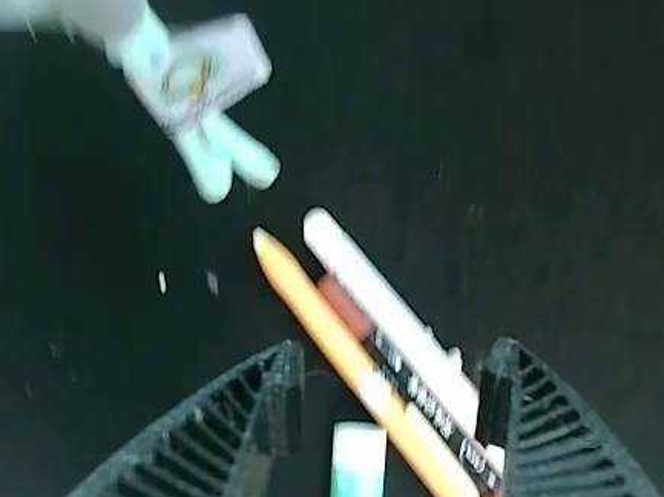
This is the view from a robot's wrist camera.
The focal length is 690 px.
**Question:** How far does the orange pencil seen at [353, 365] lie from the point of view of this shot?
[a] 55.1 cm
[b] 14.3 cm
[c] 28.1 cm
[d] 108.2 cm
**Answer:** [c] 28.1 cm

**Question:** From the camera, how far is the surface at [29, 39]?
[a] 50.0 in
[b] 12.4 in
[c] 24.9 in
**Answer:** [b] 12.4 in

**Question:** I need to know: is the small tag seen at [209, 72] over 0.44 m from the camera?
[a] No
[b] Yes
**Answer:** [a] No

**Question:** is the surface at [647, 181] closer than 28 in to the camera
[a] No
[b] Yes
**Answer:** [b] Yes

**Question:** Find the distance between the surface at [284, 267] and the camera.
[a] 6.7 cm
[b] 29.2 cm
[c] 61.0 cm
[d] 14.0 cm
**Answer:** [b] 29.2 cm

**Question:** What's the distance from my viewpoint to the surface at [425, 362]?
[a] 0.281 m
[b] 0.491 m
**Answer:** [a] 0.281 m

